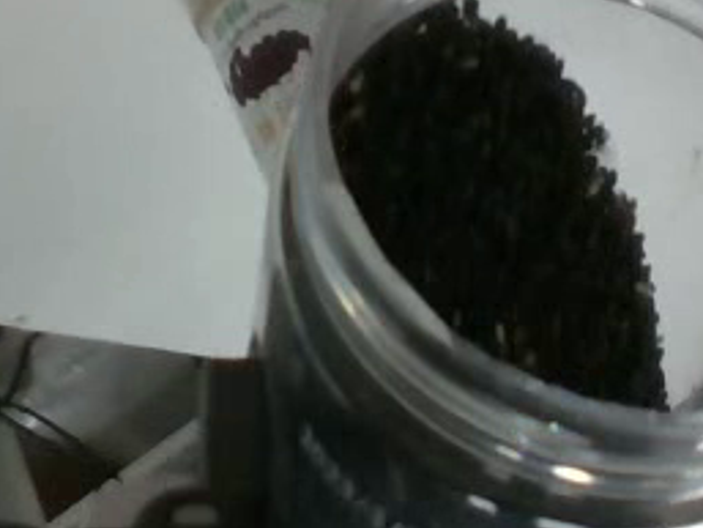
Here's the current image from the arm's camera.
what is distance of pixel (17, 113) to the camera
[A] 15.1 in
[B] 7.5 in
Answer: A
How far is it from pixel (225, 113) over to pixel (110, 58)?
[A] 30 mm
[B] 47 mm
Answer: B
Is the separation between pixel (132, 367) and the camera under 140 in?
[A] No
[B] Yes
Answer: B
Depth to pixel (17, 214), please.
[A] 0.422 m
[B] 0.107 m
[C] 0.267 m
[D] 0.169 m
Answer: A
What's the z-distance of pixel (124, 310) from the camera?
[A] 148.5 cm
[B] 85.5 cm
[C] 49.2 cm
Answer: C
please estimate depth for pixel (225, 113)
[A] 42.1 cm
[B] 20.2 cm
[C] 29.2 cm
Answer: A
